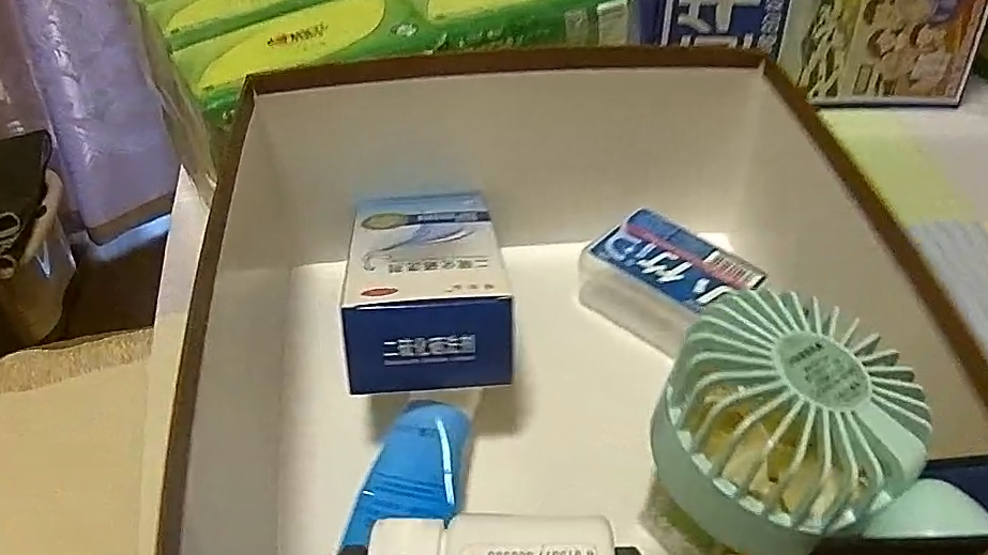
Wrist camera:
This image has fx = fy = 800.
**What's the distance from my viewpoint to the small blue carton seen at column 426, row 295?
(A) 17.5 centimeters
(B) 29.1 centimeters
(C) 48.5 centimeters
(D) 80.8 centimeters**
(B)

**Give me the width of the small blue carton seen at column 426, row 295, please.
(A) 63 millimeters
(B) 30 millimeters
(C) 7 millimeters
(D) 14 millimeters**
(A)

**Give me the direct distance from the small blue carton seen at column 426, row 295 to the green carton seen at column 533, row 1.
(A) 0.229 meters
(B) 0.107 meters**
(A)

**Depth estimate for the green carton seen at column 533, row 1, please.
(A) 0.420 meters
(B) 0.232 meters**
(A)

